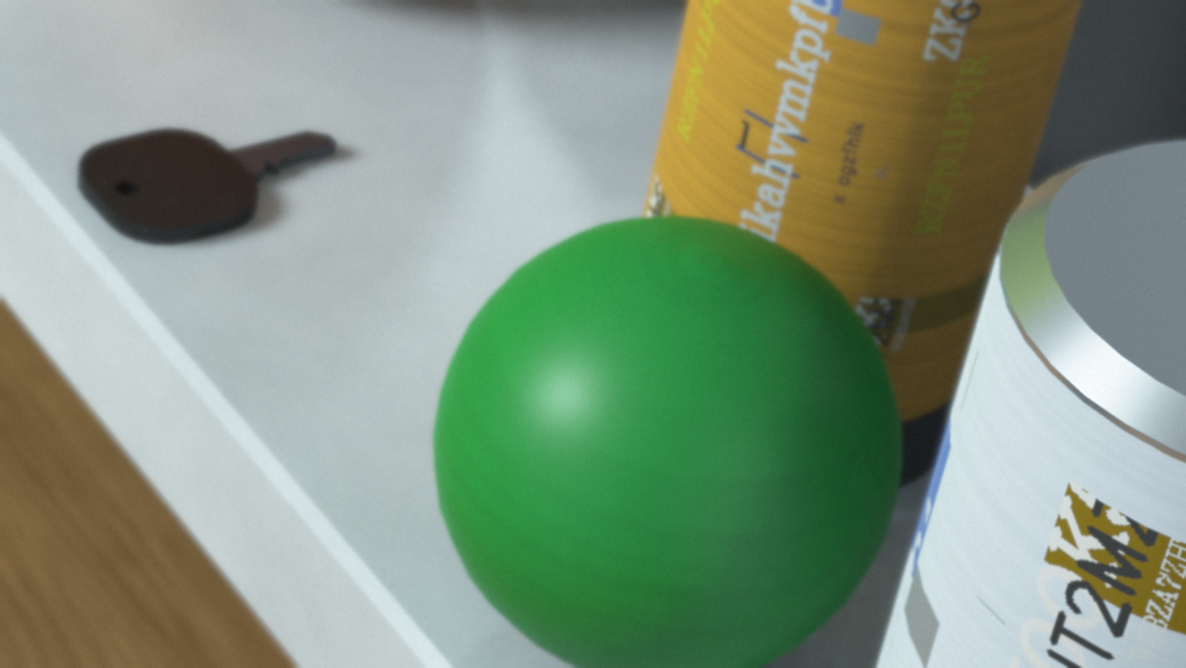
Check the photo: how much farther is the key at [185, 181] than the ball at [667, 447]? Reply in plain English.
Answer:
by 11.9 cm
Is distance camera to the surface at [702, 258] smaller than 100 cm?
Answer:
Yep.
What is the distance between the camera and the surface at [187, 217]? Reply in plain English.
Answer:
It's roughly 56.8 cm from the lens.
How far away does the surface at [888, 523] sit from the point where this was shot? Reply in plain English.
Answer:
Its depth is about 48.5 cm.
